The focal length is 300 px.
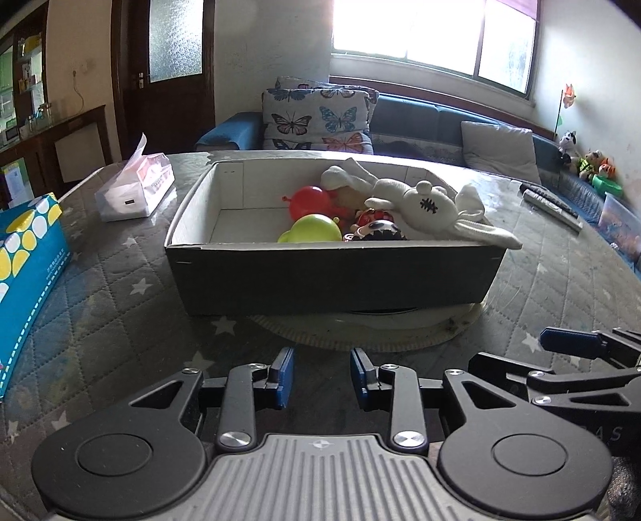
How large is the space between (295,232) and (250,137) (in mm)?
1299

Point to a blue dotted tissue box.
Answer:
(28,256)

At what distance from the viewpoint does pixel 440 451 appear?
0.177 feet

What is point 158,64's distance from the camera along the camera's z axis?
5.333 feet

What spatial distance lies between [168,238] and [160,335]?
0.08 m

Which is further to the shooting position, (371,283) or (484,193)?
(484,193)

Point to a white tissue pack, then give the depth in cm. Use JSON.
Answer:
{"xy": [136, 188], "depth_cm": 33.4}

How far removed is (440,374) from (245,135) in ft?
4.61

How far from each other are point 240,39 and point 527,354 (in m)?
2.16

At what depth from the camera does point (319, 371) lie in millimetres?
209

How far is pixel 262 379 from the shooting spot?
10.1 centimetres

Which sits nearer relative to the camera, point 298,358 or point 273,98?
point 298,358

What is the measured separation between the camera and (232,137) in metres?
1.17

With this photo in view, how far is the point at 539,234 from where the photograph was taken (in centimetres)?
41.5

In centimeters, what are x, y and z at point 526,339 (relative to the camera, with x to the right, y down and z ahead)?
(19.8, 5.8, 23.8)

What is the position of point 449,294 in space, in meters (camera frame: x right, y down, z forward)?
(0.113, 0.014, 0.252)

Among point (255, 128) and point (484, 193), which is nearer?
point (484, 193)

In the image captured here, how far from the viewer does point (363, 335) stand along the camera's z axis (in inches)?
9.35

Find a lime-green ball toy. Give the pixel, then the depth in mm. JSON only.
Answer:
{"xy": [315, 228], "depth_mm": 273}

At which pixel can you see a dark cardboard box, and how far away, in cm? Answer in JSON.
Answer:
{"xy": [332, 273], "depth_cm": 21.8}

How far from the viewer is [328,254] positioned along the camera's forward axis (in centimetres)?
20.5

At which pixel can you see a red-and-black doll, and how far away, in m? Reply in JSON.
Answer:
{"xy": [376, 226], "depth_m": 0.262}

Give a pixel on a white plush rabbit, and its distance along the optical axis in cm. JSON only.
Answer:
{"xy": [424, 204], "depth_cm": 27.8}
